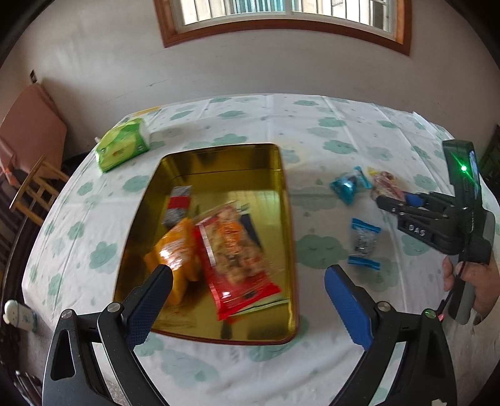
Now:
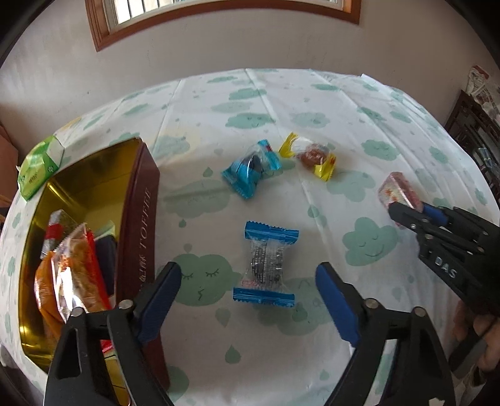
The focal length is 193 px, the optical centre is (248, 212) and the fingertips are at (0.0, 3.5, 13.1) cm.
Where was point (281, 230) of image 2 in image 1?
[371, 226]
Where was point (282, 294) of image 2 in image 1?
[374, 262]
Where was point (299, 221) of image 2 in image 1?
[378, 223]
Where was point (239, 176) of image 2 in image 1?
[344, 188]
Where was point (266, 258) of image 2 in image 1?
[367, 240]
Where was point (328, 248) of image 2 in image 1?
[394, 242]
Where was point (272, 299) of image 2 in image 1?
[369, 265]
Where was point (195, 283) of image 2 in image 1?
[319, 254]
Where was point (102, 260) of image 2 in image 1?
[248, 232]
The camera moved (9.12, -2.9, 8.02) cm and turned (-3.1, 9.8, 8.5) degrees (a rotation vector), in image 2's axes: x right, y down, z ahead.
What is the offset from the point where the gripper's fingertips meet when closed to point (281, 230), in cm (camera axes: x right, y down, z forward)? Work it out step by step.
In image 1: (371, 226)
Lens distortion: too large to triangulate
Estimated depth ≈ 14.9 cm
Right of the camera = (x - centre x) * depth / focal length = (281 - 248) * 14.9 / 193 = 2.5 cm
Down from the camera = (y - centre y) * depth / focal length = (230 - 212) * 14.9 / 193 = 1.4 cm
Offset = (right, down, depth) - fingertips = (2.5, 1.4, 14.9) - (0.0, 3.5, 13.1) = (2.5, -2.1, 1.8) cm
Between the fingers? no
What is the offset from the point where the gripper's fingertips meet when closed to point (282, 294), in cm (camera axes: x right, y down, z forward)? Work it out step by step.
In image 1: (374, 262)
Lens distortion: large, but it mostly cancels out here
Corrected for the turn = (374, 262) rotated by (3.1, -9.8, -8.5) degrees = (335, 232)
Parallax in y = 232 - 294 = -62 px
Pixels from centre = 232 - 212 = 20 px
Depth = (focal length * move down - pixels from centre * move ahead) / parallax = (193 * (-2.9) - 20 * 8.02) / (-62) = (-559.7 - 160.4) / (-62) = -720.1 / (-62) = 11.6 cm
Right of the camera ≈ 2.2 cm
Down from the camera ≈ 5.3 cm
Offset = (right, down, depth) - fingertips = (2.2, 5.3, 11.6) - (0.0, 3.5, 13.1) = (2.2, 1.8, -1.5) cm
Between the fingers? maybe
